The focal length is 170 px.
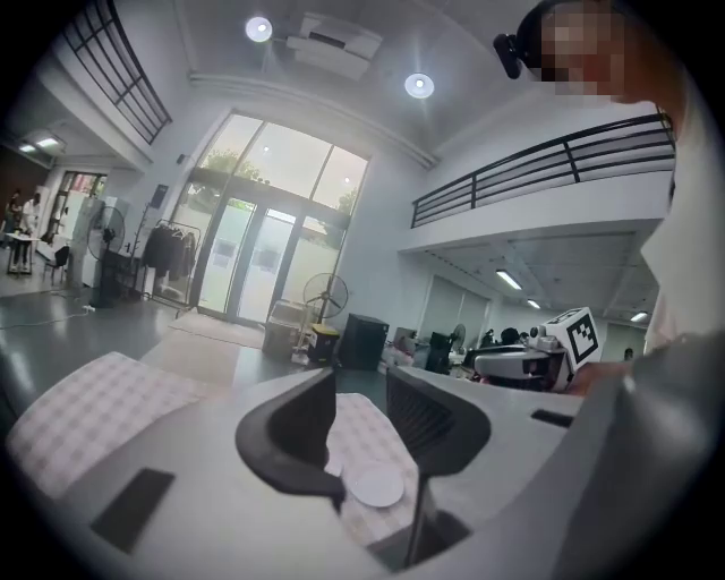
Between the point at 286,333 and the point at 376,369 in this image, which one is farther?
the point at 376,369

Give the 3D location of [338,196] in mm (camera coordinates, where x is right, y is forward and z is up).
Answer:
(-443, 3413, 1894)

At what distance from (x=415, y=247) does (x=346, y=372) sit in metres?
2.56

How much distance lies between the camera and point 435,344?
3.82 metres

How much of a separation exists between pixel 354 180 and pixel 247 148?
2.42m

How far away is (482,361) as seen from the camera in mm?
183

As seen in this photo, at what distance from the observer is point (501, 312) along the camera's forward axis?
5.13 m

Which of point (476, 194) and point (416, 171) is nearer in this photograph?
point (476, 194)

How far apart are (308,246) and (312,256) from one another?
8.55 inches

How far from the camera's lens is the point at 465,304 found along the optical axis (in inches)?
186.29

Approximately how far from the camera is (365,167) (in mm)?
3579

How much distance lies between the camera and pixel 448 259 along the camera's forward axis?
4.00m

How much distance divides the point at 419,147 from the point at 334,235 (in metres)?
3.02

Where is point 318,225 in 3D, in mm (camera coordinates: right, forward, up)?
(-816, 3326, 1191)

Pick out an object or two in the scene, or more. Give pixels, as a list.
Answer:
- mezzanine railing (532, 171)

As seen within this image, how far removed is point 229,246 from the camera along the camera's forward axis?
8.811ft

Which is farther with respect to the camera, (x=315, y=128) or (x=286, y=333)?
(x=315, y=128)

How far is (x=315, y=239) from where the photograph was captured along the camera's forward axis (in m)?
3.33
